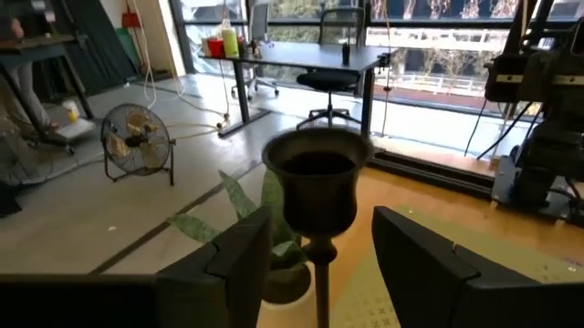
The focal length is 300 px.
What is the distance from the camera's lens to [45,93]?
3408 mm

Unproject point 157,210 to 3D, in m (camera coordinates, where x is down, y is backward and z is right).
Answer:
(0.315, -2.092, -0.977)

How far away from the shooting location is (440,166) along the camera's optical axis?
738 mm

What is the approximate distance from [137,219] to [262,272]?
2.234 meters

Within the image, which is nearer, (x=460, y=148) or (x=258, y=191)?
(x=258, y=191)

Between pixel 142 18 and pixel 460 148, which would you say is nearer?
pixel 460 148

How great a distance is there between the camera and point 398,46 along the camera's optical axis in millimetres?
3323

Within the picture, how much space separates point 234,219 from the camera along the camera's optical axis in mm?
2008

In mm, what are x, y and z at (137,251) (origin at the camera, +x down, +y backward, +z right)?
(507, -1761, -945)

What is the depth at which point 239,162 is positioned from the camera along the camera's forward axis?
2.617 m

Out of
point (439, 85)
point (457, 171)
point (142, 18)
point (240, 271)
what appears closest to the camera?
point (240, 271)

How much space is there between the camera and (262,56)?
2513mm

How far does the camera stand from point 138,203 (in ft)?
7.092

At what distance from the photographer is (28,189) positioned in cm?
238.7

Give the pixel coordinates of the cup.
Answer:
[317, 179]

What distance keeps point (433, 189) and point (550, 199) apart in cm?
21.7

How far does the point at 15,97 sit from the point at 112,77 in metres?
2.071

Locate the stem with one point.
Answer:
[319, 282]

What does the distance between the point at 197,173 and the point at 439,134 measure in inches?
88.41
